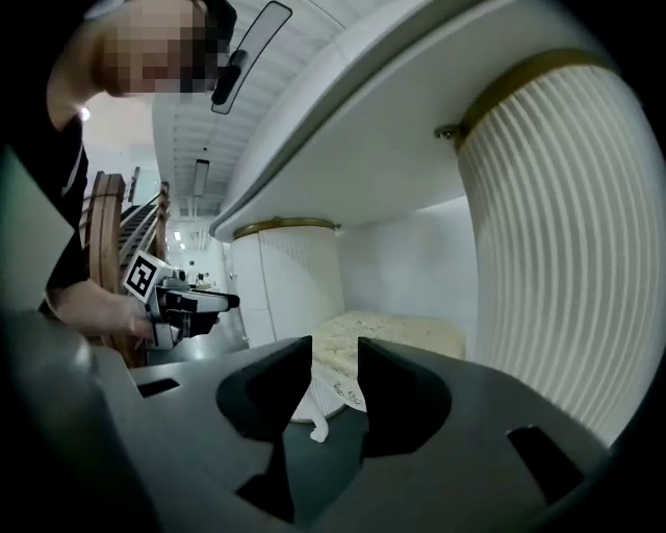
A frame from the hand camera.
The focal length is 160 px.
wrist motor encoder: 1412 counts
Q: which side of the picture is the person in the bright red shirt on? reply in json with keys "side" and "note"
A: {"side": "left", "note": "the person's shirt is black, not bright red"}
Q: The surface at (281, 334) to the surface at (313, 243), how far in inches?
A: 11.9
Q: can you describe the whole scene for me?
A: it's a wide fisheye view of a bright, mostly white indoor space, with black gripper jaws at the bottom. a person on the left is holding a device with a black and white square marker on it. there are white ridged columns with gold-colored bands under a curved white surface, and some wooden railing in the background.
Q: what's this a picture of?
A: a gripper's view of a white room with ridged, gold-banded columns and a person at the left holding a handheld device.
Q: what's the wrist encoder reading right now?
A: the wrist motor encoder reads 1412 counts.
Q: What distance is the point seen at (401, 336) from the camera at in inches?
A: 13.4
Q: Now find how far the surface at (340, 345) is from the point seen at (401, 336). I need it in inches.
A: 5.7
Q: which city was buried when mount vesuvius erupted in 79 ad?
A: pompeii was buried by the eruption, along with nearby towns like herculaneum.
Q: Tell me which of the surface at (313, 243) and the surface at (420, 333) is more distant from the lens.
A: surface at (313, 243)
